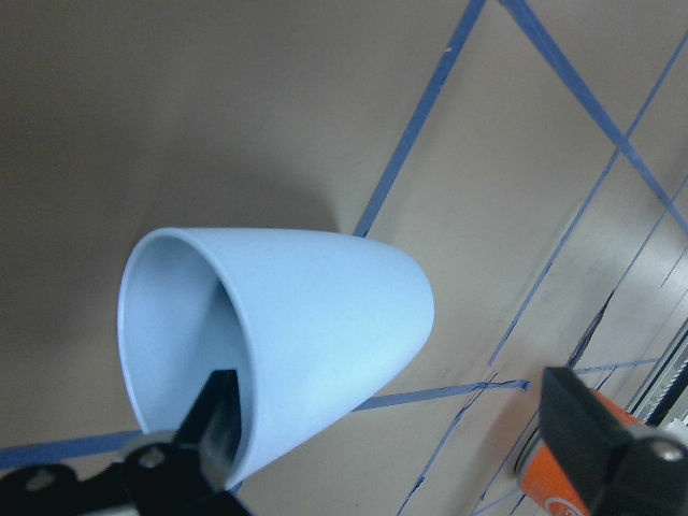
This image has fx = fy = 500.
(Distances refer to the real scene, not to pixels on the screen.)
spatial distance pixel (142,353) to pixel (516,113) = 229 mm
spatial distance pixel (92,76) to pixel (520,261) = 322 mm
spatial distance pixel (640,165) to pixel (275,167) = 387 mm
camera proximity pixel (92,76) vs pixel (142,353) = pixel (92,76)
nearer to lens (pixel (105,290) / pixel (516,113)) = pixel (105,290)
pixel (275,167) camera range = 196 mm
